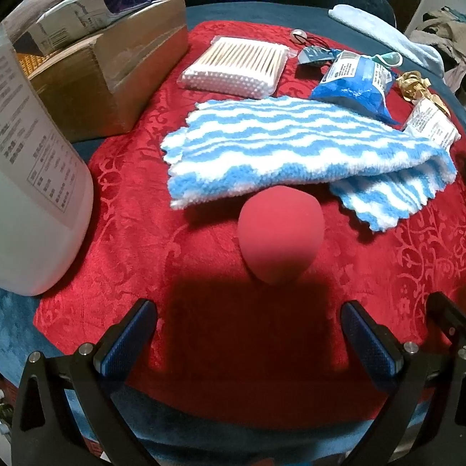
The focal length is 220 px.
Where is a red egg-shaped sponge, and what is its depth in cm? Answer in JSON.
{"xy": [281, 237], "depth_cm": 8.3}
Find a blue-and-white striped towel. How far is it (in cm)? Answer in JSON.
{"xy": [287, 143], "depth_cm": 8.9}
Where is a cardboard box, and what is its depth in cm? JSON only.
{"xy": [115, 79], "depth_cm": 9.4}
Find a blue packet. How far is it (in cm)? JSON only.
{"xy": [355, 82], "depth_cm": 11.2}
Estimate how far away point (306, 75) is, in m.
0.16
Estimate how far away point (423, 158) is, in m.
0.09
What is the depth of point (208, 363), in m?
0.09
